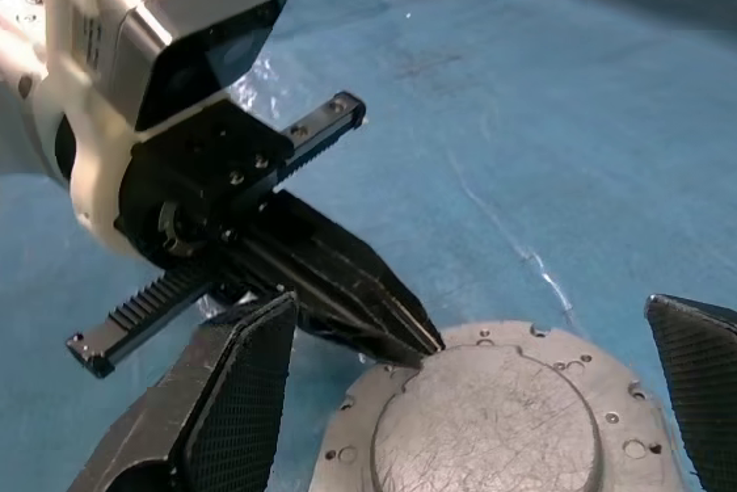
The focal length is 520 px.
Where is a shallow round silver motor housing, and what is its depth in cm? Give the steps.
Location: (517, 457)
Edge pixels: (323, 448), (669, 448)
Apparent size = 669 − 323 = 346 px
Actual size ≈ 8.7 cm
Depth = focal length × actual size ÷ apparent size = 520 × 8.7 ÷ 346 = 13.1 cm
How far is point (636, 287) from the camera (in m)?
0.21
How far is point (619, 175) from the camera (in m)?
0.28
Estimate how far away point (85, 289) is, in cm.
26.9
